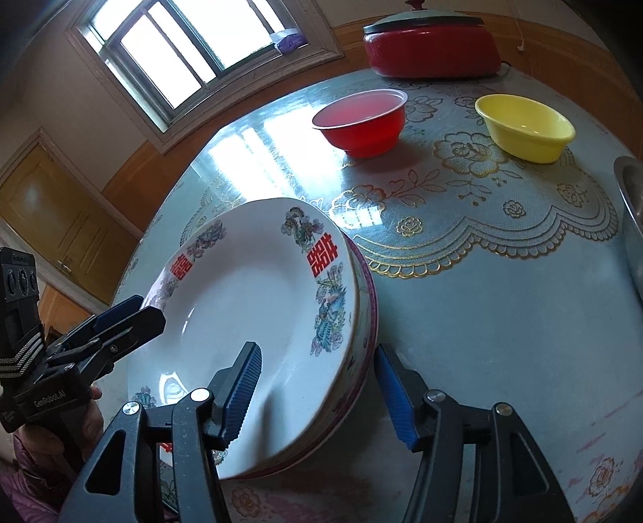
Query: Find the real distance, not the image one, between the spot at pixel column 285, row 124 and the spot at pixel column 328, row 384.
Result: 51.3cm.
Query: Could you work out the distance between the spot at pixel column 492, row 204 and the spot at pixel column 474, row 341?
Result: 11.6cm.
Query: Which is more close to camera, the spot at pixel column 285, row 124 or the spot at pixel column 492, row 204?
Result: The spot at pixel column 492, row 204.
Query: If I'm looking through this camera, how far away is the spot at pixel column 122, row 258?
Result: 202.5cm.
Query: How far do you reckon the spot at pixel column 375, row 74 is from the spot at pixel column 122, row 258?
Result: 272.3cm.
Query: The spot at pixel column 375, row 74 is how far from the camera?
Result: 46.6cm.
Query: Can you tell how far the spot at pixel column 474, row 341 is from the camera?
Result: 12.0cm.
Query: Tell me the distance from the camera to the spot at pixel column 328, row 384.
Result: 9.2cm.
